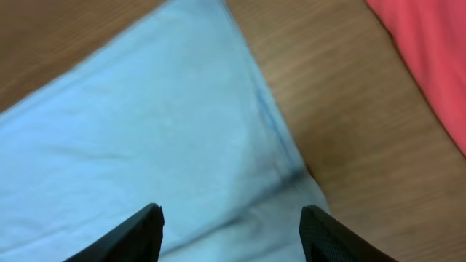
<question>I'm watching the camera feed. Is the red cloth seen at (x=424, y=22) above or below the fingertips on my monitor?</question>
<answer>above</answer>
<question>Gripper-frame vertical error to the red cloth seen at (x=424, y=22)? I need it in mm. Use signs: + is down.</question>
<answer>-71</answer>
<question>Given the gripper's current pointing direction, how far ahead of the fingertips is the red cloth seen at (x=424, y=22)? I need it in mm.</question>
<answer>121</answer>
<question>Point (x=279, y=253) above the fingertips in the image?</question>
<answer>no</answer>
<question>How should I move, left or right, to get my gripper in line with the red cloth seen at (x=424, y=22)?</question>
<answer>right</answer>
